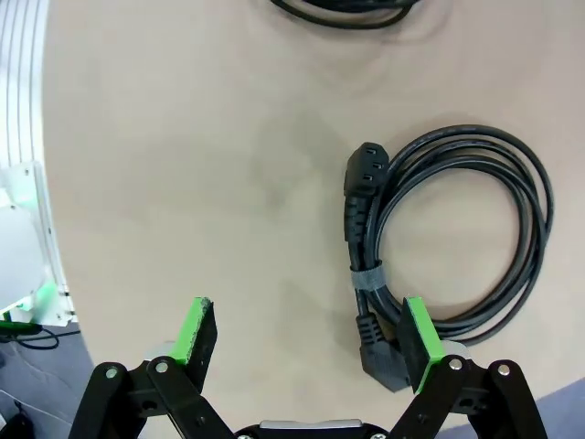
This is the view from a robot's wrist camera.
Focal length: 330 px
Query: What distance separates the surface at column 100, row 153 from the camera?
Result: 20.6 cm.
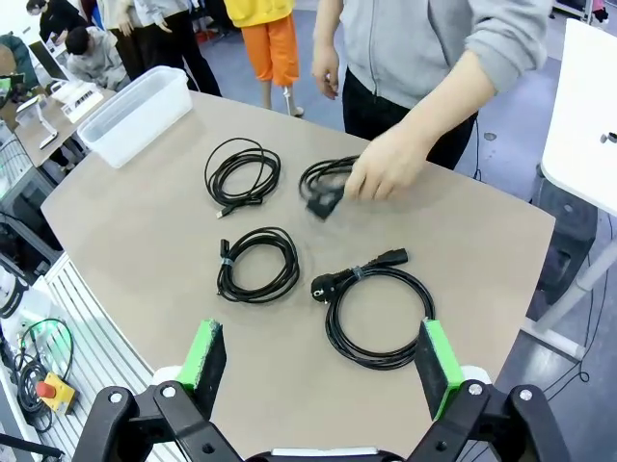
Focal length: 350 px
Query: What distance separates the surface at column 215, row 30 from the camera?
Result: 353.2 cm.
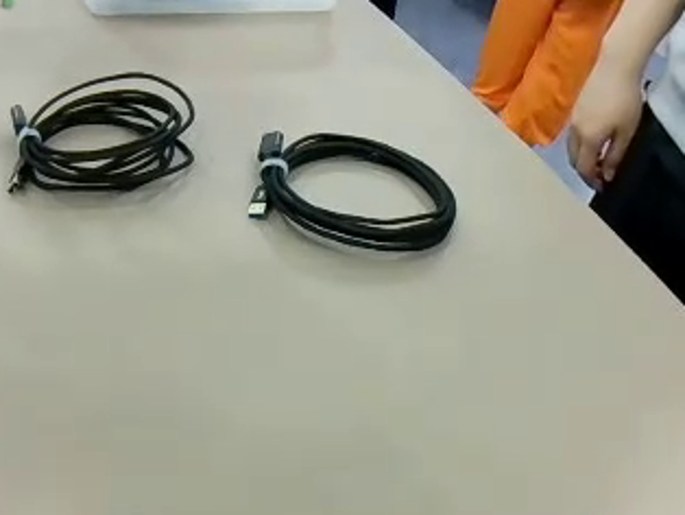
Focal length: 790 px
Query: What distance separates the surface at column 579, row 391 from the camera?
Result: 47.9 cm.
